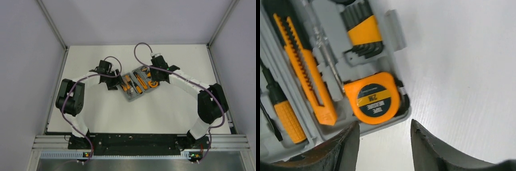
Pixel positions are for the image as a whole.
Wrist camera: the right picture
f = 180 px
[request] How far does the round tape measure located at [373, 99] sit from the gripper fingertips?
[reply] Around 6.2 cm.
[request] How far does the orange utility knife located at [305, 67] sit from the gripper fingertips?
[reply] Around 12.0 cm.
